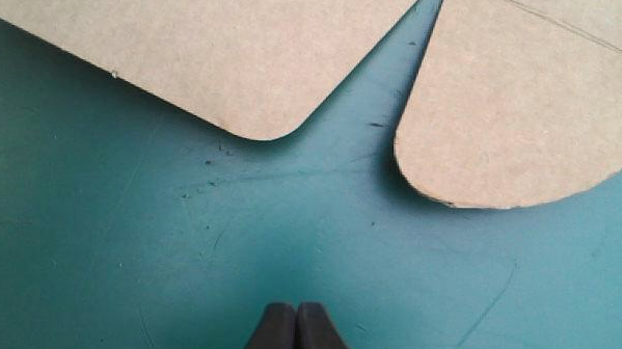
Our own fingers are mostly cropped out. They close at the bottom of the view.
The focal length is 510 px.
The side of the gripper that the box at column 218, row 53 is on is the left.
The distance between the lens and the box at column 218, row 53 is 7.1 inches.
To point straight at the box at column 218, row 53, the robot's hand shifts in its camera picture up.
